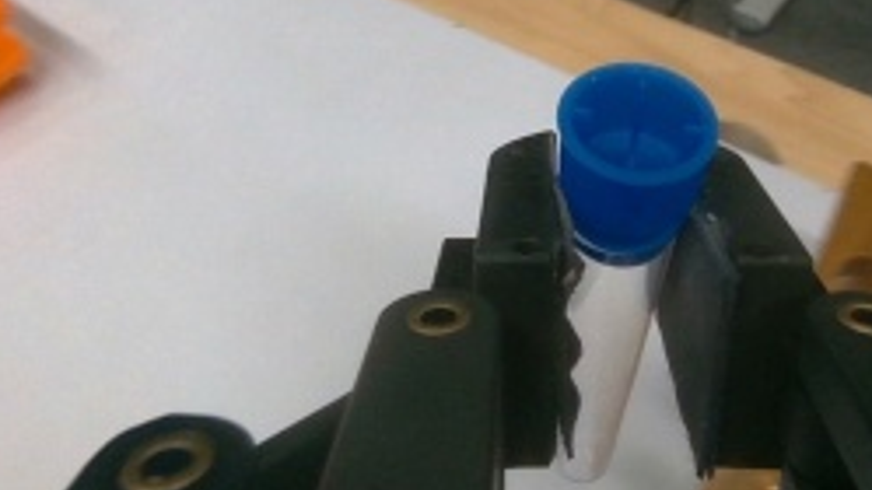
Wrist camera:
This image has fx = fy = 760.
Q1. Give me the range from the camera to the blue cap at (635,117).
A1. 0.085 meters

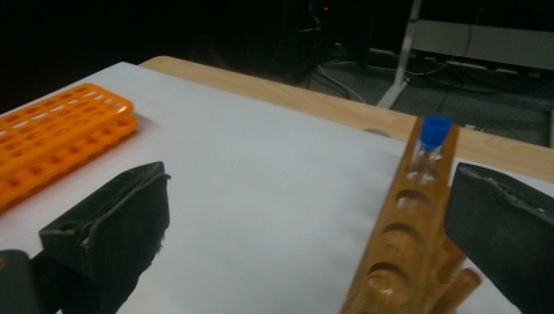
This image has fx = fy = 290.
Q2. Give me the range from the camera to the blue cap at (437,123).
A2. 0.178 meters

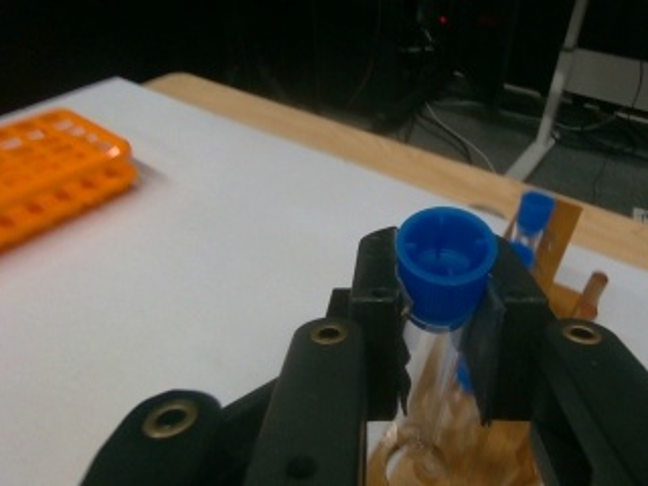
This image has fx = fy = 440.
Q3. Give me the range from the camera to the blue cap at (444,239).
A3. 0.087 meters

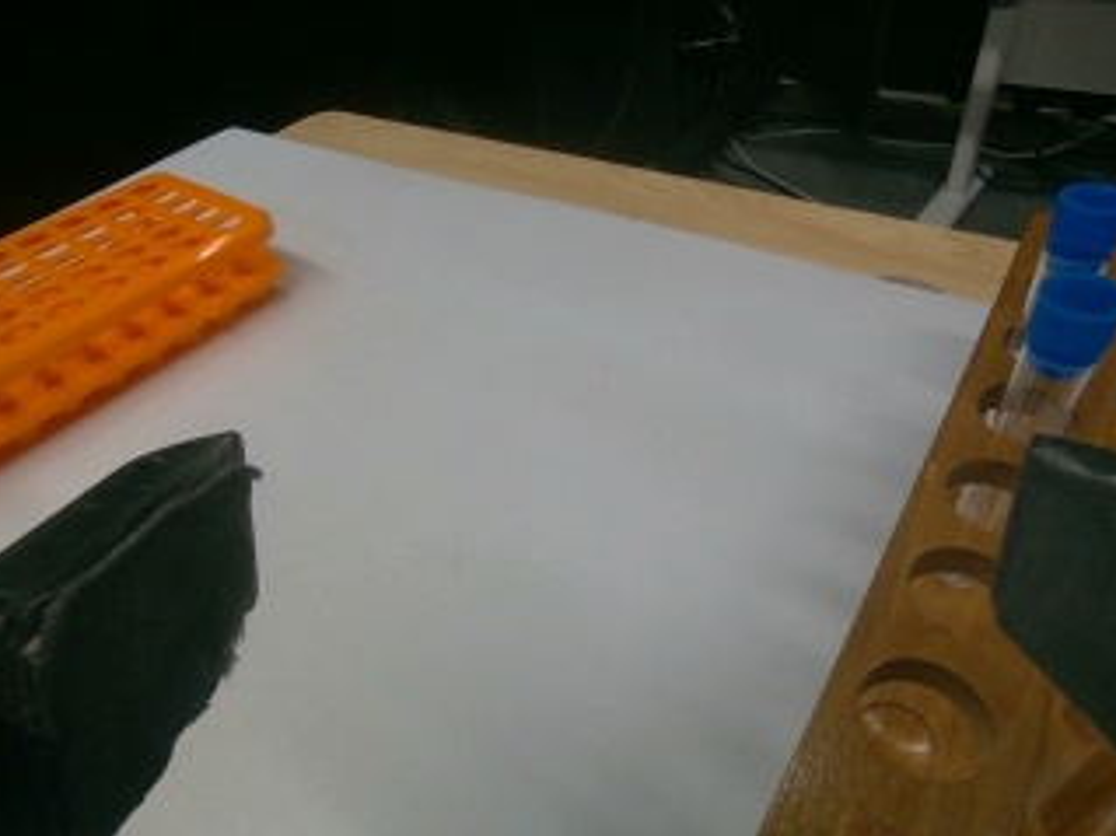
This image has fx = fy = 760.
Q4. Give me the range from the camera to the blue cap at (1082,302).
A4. 0.154 meters

